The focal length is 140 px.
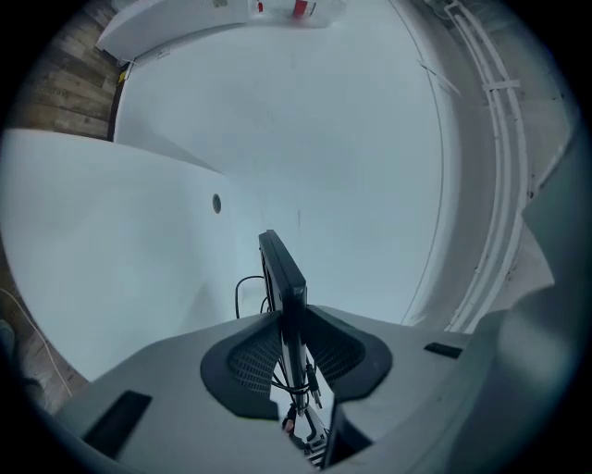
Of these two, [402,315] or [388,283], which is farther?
[402,315]

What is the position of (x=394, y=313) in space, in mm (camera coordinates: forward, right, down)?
(1054, 918, 715)

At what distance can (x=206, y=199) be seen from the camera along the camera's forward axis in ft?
1.270

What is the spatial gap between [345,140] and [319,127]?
0.135 metres

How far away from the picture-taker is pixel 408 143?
0.599m

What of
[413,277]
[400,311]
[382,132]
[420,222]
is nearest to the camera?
[382,132]

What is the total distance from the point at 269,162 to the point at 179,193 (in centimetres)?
38.9

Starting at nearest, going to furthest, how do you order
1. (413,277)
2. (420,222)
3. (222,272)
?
(222,272)
(420,222)
(413,277)

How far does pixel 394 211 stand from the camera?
2.333ft

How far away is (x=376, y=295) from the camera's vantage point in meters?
0.901

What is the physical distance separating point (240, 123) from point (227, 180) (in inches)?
9.99

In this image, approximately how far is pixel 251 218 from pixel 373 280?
32.95 inches

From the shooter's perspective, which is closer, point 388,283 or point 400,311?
point 388,283

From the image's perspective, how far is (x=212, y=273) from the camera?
39.0 cm

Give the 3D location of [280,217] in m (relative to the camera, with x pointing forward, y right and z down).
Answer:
(0.616, -0.070, -0.089)

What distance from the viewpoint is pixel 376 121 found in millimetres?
541

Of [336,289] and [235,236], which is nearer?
[235,236]

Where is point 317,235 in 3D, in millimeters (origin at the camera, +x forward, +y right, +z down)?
(673, 104, -7)

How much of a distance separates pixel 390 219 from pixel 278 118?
780 millimetres

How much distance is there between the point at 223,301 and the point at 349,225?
0.650 meters

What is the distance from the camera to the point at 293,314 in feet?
0.296

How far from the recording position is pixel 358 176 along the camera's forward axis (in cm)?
61.7

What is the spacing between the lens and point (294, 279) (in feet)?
0.309
